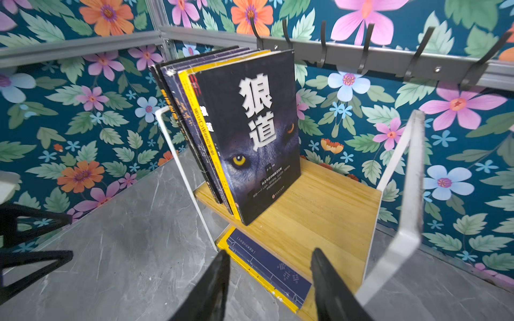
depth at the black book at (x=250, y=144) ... 24.9 cm.
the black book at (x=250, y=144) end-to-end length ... 21.3 cm.
